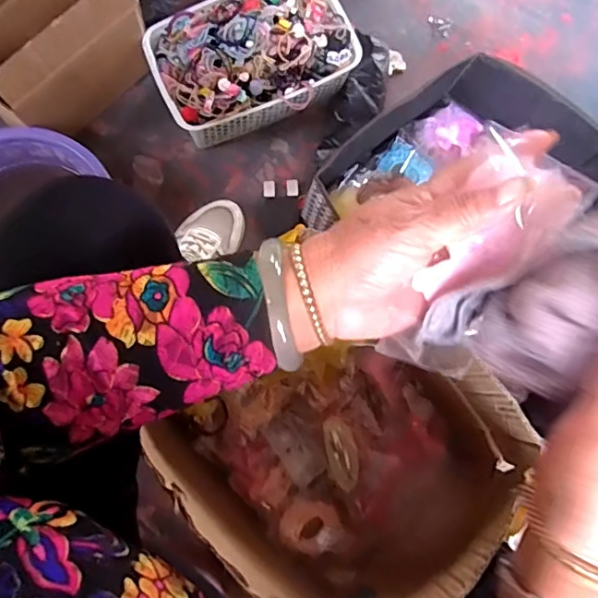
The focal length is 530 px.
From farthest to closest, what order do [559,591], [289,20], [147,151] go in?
[147,151], [289,20], [559,591]

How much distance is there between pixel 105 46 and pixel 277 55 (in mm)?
244

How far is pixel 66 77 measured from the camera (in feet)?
2.269

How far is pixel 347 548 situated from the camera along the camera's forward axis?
27.78 inches

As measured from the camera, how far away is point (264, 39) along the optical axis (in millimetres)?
737

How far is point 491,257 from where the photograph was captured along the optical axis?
29.8cm

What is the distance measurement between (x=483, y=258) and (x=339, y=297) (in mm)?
81

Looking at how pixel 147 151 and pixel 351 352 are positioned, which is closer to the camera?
pixel 351 352

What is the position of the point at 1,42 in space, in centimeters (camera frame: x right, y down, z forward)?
(-43.9, -37.7, 72.1)

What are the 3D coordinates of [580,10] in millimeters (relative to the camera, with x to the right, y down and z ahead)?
(481, -500, 949)

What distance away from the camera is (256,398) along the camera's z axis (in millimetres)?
712

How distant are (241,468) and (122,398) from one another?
452mm

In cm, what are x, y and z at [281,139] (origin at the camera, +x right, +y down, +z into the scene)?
(-3.1, -25.8, 84.8)

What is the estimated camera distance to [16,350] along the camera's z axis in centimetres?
26.3

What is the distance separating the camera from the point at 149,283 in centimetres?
28.6

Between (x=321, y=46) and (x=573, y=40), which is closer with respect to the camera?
(x=321, y=46)

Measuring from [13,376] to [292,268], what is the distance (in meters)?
0.154

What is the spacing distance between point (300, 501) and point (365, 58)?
26.18 inches

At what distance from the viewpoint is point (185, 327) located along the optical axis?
0.275 metres

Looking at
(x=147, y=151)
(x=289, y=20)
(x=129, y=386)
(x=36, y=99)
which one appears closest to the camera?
(x=129, y=386)

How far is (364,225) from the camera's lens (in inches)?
10.81

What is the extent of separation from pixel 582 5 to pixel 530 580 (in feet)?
3.329

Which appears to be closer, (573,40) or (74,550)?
(74,550)
